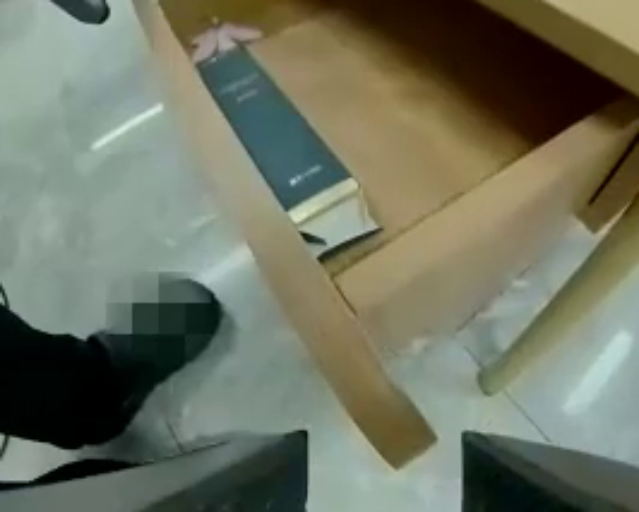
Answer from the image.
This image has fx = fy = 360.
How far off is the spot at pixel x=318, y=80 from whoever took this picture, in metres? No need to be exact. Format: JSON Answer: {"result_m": 0.27}
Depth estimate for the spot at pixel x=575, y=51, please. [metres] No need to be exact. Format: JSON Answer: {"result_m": 0.11}
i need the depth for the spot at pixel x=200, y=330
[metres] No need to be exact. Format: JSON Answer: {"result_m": 0.50}
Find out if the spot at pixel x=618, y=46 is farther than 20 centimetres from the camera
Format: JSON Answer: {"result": false}
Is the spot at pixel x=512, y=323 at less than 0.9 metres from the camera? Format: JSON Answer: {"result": true}
